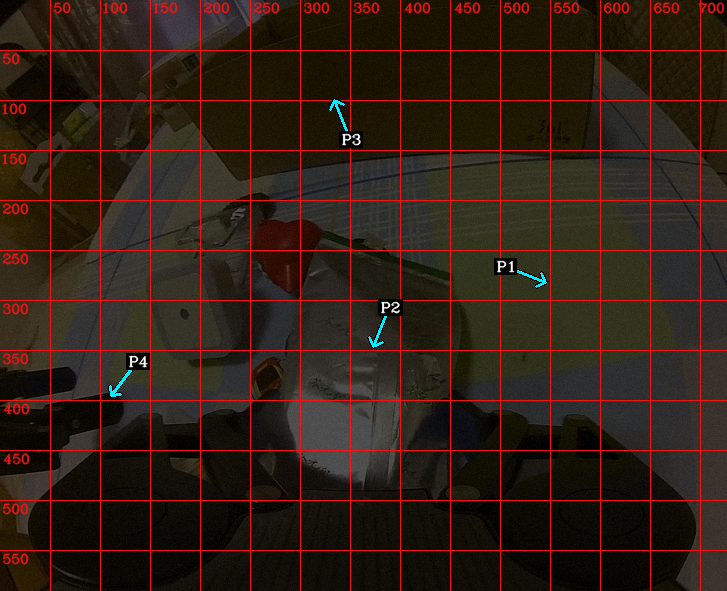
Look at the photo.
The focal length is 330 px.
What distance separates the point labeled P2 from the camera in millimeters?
131 mm
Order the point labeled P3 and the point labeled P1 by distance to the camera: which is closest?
The point labeled P1
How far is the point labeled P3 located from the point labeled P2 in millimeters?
196 mm
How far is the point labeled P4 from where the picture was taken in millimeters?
215 mm
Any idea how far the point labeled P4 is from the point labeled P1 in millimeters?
326 mm
